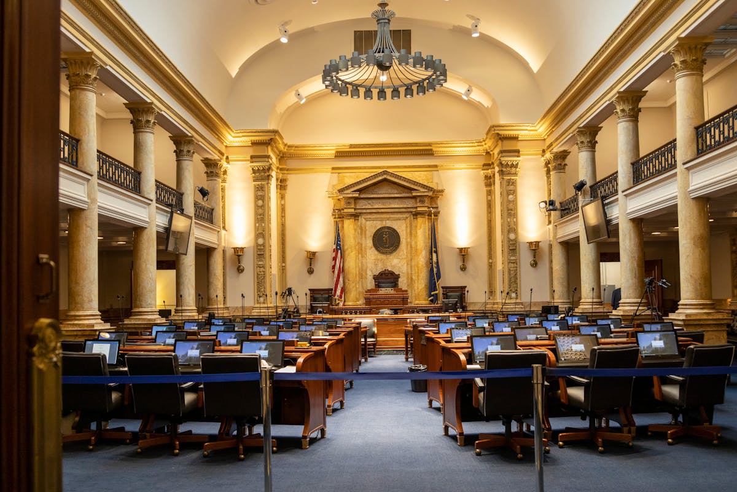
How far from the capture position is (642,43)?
1368cm

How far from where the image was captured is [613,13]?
14500 mm

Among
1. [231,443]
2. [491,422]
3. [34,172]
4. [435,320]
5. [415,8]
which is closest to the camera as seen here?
[34,172]

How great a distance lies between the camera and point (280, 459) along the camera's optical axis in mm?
5926

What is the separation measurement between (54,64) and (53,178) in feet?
1.24

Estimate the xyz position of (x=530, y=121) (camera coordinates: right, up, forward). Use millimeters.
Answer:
(5615, 4299, 22047)

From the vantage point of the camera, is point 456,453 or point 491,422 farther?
point 491,422

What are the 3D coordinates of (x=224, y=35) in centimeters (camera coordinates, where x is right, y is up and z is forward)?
(-423, 617, 1875)

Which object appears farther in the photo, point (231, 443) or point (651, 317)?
point (651, 317)

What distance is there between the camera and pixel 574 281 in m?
23.3

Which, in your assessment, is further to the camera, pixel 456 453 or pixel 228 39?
pixel 228 39

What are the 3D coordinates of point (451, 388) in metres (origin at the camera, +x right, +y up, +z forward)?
(0.87, -1.48, 6.65)

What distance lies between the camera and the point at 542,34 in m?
19.0

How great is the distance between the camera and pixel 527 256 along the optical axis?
22266mm

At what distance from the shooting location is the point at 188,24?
640 inches

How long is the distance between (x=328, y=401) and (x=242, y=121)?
1566cm

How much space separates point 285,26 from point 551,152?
967 cm

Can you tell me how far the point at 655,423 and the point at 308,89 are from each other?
18946 mm

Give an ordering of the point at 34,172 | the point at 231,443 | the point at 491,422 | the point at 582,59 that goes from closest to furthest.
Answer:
the point at 34,172
the point at 231,443
the point at 491,422
the point at 582,59

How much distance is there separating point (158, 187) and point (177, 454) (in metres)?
11.9

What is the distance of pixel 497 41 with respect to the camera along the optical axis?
21.5 metres

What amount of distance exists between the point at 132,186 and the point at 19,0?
1370 centimetres

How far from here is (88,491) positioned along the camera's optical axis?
16.3 ft
